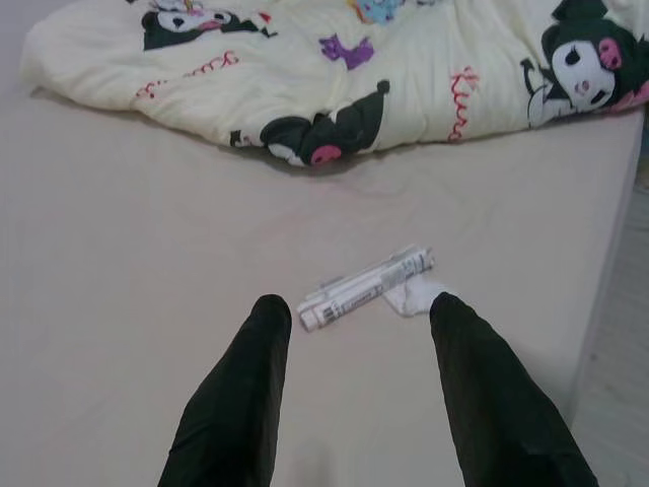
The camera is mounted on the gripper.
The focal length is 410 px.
Seen from the camera, the spot at 2,400 lies at a depth of 349 millimetres.
In the real scene, the spot at 2,400 and the wrapper seen at 365,288 are separated by 329 millimetres, point to point.
From the lens, the wrapper seen at 365,288 is about 391 millimetres away.
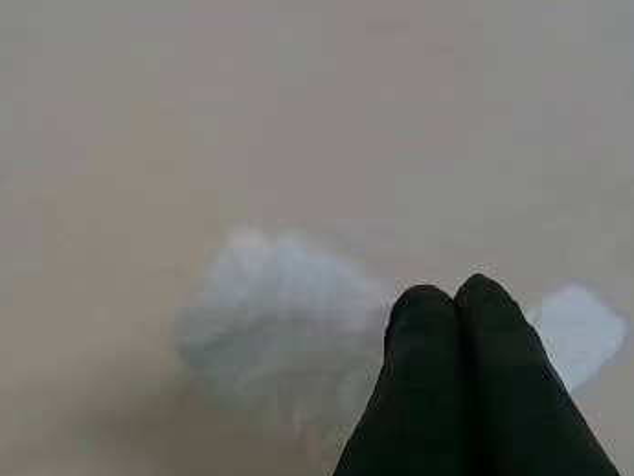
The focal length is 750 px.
Seen from the camera, the spot at 361,249 lies at a depth of 234 millimetres.
In the real scene, the spot at 307,43 and the spot at 438,434 are separated by 216 millimetres, point to point.
From the lens, the spot at 535,440 is about 68 millimetres away.
